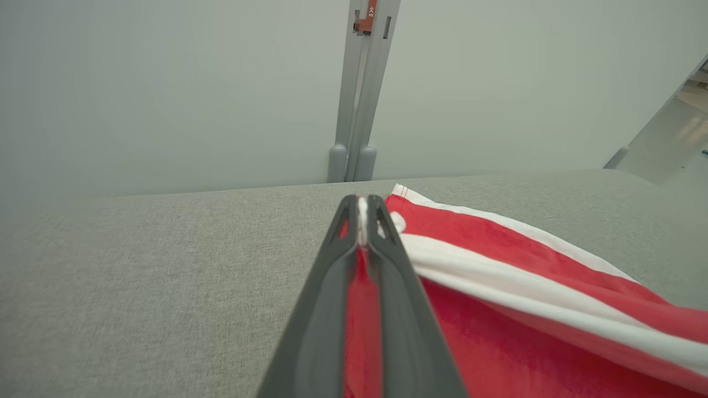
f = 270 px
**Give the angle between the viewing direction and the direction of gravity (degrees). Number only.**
49

